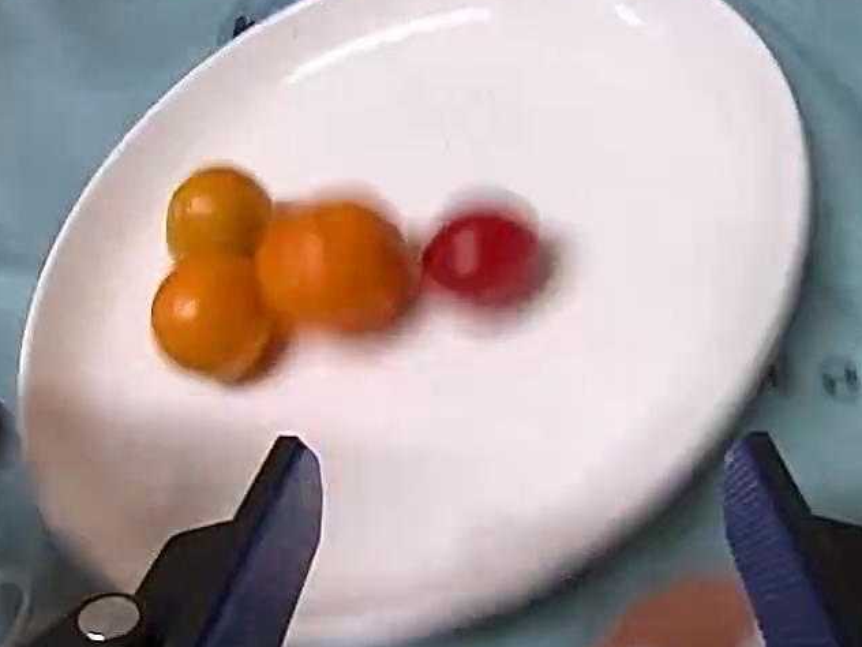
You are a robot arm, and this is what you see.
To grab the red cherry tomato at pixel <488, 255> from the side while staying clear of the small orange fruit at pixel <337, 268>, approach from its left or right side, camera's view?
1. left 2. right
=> 2
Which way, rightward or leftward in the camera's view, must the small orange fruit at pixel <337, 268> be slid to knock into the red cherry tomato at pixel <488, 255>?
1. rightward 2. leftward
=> 1
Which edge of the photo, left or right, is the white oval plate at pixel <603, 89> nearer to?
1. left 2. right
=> 2
